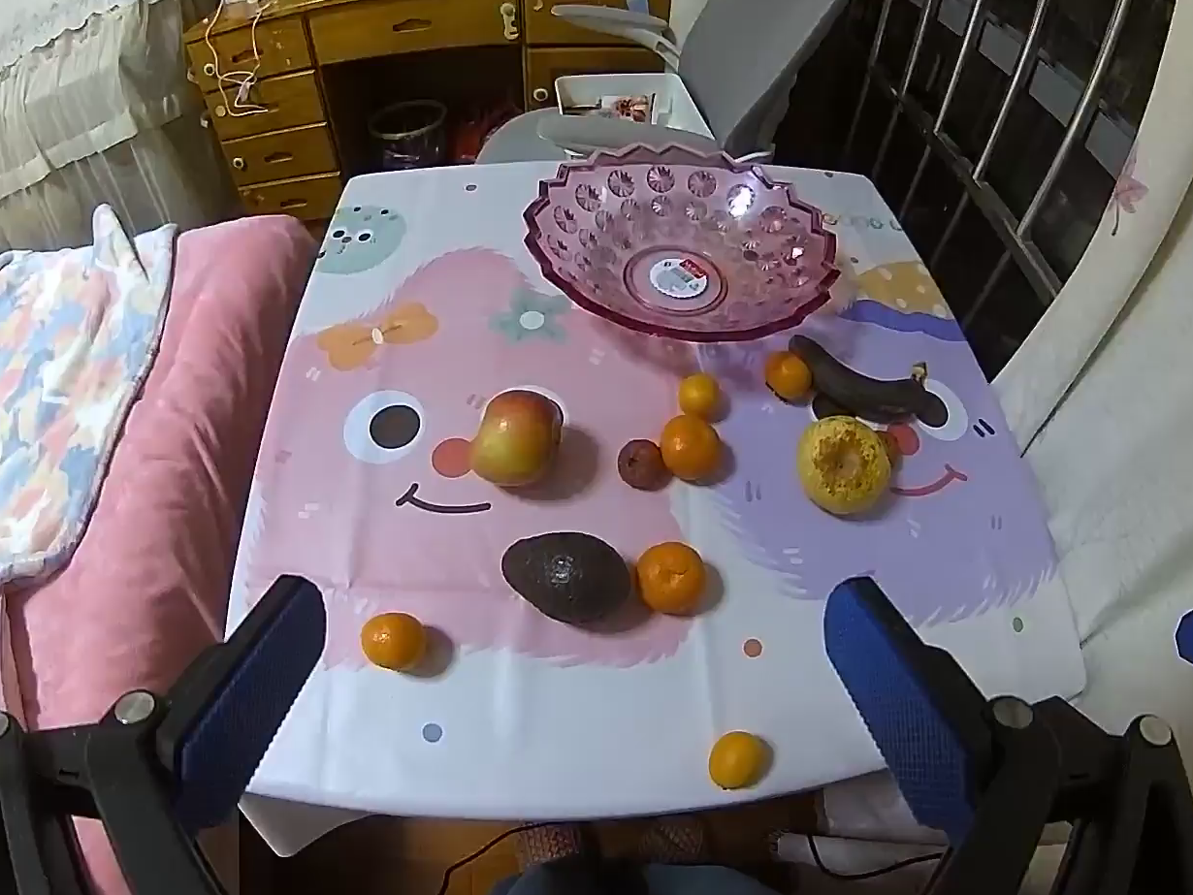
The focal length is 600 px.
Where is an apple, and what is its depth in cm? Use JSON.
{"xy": [516, 437], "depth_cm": 38.6}
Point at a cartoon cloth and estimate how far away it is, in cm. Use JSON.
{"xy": [572, 687], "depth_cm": 35.0}
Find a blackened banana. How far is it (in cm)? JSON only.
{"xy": [868, 382], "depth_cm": 45.1}
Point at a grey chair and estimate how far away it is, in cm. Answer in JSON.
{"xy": [766, 18], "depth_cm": 70.1}
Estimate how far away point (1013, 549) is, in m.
0.388
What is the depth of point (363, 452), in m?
0.449
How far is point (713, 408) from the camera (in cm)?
46.8
